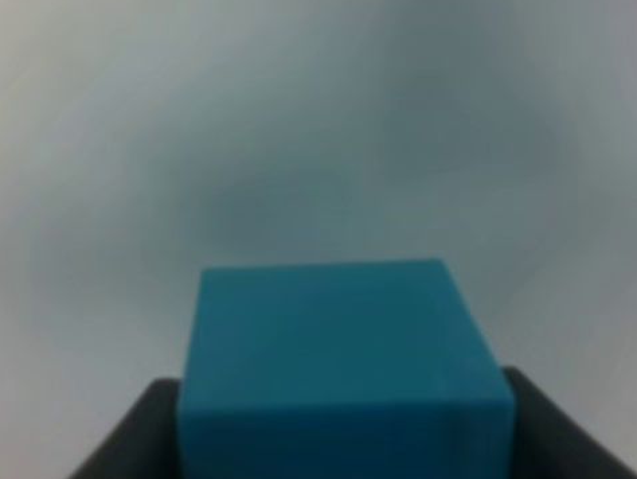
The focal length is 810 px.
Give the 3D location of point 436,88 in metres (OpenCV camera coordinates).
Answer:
(0.026, -0.033, 0.178)

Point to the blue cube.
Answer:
[340, 381]

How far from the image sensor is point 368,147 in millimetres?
180

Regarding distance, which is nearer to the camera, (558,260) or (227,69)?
(227,69)

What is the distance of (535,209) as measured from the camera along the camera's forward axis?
0.643 ft

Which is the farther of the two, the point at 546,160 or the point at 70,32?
the point at 546,160

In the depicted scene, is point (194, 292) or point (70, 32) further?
point (194, 292)

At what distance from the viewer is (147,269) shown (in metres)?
0.180

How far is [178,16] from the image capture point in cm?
15.9

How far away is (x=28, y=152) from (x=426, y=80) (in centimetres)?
8.5

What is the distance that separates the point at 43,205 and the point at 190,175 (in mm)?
31

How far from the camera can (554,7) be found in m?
0.176

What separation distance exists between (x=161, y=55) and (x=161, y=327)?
0.206 feet

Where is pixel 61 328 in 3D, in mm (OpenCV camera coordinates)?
(-58, 20, 181)

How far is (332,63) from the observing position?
170mm

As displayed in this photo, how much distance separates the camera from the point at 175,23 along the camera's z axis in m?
0.159

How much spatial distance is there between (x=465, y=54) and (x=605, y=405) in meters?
0.109

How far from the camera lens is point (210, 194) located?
0.578 ft
